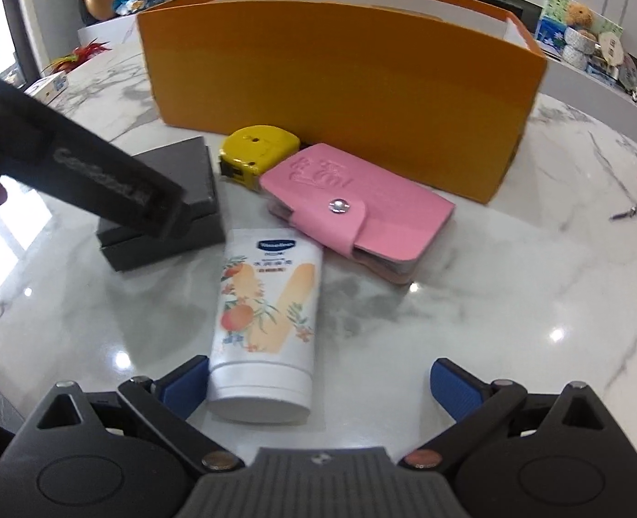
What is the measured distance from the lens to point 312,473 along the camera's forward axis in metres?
0.05

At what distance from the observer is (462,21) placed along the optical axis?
0.28 m

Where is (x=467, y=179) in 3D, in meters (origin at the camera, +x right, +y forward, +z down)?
(0.100, 0.213, -0.055)

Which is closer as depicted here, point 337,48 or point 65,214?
point 337,48

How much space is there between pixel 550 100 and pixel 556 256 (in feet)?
1.12

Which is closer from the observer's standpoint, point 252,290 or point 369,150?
point 252,290

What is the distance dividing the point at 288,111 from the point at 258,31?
63mm

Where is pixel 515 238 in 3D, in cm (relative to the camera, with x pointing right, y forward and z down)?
(13.3, 20.6, -1.5)

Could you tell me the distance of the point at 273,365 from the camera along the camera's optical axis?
0.420 feet

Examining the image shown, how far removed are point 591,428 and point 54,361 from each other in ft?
0.78

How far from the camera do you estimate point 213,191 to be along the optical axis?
184 mm

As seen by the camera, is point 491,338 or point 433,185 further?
point 433,185

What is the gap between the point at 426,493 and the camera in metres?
0.04

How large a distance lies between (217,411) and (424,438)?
0.09 metres

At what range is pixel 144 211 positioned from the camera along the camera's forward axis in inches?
3.65

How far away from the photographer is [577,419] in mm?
66

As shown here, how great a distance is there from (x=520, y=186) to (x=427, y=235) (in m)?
0.14

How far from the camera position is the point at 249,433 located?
0.13m

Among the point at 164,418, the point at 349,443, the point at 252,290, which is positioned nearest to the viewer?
the point at 164,418

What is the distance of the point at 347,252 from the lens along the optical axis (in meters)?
0.17

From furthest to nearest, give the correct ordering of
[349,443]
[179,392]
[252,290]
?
[252,290]
[349,443]
[179,392]

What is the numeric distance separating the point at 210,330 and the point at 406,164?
16.4 cm

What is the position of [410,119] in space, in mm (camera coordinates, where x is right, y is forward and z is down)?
(57, 199, -88)
